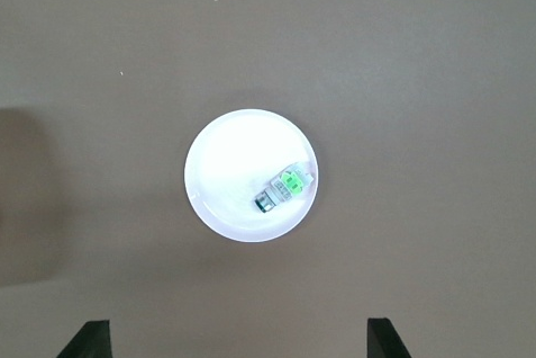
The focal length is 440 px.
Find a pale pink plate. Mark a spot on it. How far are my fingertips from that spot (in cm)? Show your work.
Where the fingertips would meet: pixel (239, 326), depth ≈ 16.4 cm
Pale pink plate: pixel (226, 178), depth ≈ 61.2 cm
Ahead = object depth − fingertip depth = 61.2 − 16.4 = 44.8 cm
Right of the fingertips ≈ -4.8 cm
Down from the fingertips ≈ -4.4 cm
Straight-line distance = √(ahead² + right² + down²) = √(44.8² + (-4.8)² + (-4.4)²) = 45.3 cm
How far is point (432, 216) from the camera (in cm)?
61.7
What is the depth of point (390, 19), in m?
0.59
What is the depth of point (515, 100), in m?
0.60
